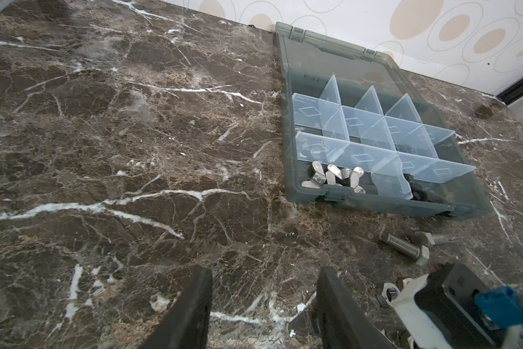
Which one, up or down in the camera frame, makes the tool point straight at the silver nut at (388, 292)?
Needs to go down.
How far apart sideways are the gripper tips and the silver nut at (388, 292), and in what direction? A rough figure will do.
146 mm right, approximately.
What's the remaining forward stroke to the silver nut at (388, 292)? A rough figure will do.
Still 92 mm.
